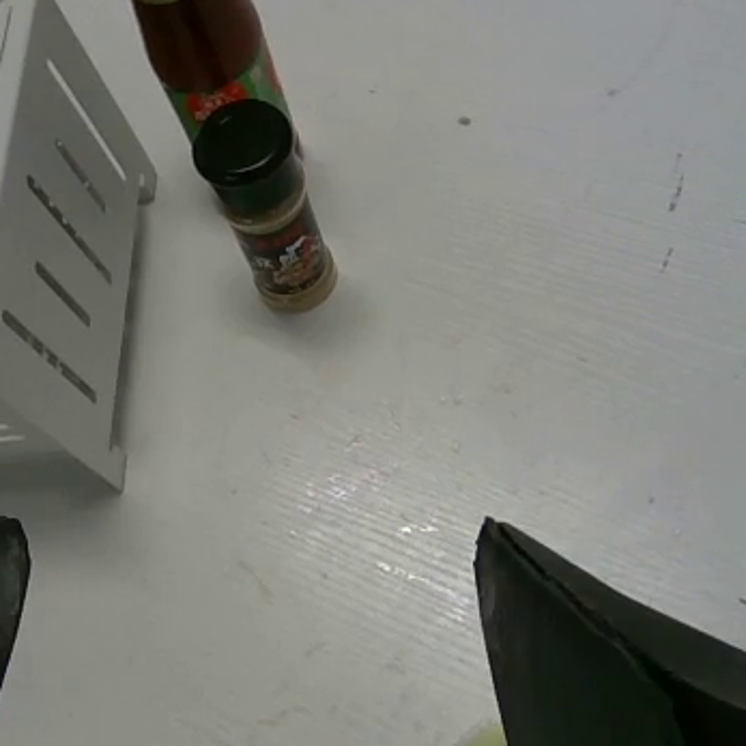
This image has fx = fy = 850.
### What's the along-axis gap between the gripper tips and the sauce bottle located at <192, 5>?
I'd say 0.272 metres.

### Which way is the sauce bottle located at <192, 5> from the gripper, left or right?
Left for the sauce bottle located at <192, 5>.

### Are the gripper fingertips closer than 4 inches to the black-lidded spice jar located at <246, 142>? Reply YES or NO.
NO.

